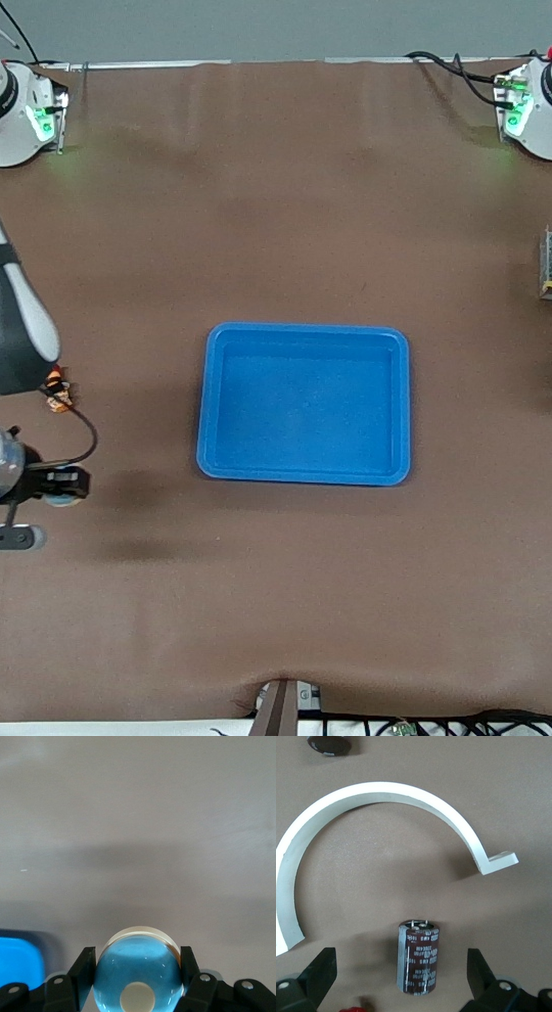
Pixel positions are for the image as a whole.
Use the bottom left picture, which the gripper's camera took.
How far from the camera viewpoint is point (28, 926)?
335 mm

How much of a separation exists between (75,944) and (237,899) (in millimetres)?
232

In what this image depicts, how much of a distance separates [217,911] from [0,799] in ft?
1.094

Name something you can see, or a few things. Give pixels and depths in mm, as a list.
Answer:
- blue bell [137, 966]: 134 mm

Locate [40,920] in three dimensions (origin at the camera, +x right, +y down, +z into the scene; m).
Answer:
(-0.141, 0.067, 0.330)

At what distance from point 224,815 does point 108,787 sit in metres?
0.151

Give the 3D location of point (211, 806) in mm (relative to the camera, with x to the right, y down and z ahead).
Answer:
(91, -84, 267)

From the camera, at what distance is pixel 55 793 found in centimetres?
30.3

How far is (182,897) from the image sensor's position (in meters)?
0.288

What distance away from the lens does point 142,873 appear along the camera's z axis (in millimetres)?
294

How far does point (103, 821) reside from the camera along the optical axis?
0.969 ft

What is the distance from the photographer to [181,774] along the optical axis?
0.270 meters

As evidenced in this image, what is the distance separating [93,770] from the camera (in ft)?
0.951

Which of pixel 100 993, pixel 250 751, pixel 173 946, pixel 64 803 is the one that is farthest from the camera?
pixel 64 803

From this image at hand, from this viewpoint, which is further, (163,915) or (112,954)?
(163,915)

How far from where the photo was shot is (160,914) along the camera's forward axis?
0.971ft

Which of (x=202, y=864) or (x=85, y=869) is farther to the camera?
(x=85, y=869)

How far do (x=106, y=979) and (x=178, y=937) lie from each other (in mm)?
176
